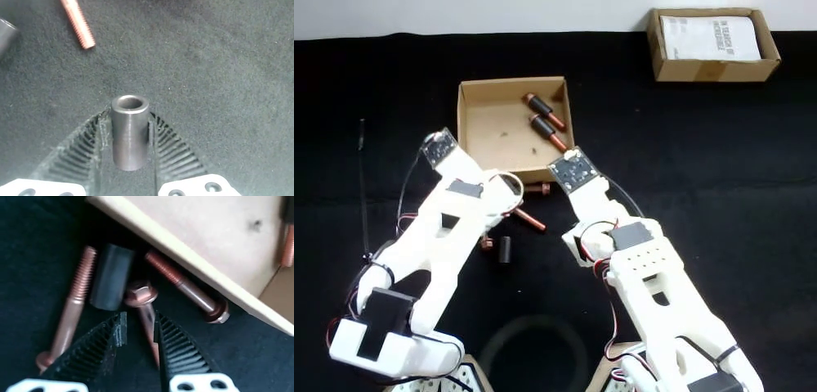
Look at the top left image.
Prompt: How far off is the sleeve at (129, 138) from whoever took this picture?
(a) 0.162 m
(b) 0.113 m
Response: (b)

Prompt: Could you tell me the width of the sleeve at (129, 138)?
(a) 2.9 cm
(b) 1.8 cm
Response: (b)

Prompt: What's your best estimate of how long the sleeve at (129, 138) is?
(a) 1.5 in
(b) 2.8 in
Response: (a)

